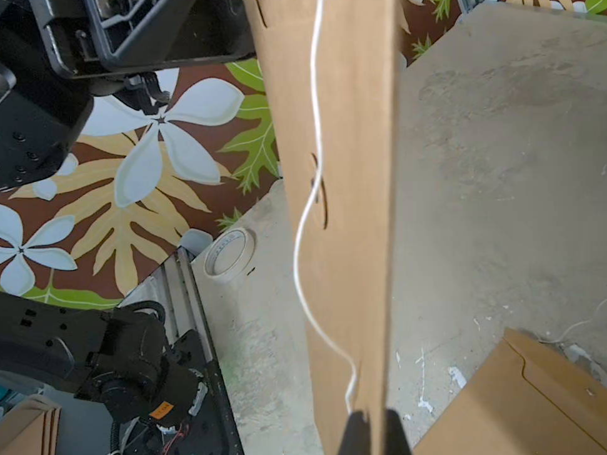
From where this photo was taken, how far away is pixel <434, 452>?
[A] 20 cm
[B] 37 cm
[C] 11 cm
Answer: [B] 37 cm
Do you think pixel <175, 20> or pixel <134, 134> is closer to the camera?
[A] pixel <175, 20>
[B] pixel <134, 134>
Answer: [A] pixel <175, 20>
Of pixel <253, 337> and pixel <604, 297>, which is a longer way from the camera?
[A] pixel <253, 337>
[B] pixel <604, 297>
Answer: [A] pixel <253, 337>
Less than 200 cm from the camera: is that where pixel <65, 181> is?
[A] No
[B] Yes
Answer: [B] Yes
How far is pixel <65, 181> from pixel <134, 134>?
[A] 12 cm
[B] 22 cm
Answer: [A] 12 cm
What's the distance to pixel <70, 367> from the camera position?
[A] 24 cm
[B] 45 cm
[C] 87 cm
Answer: [B] 45 cm
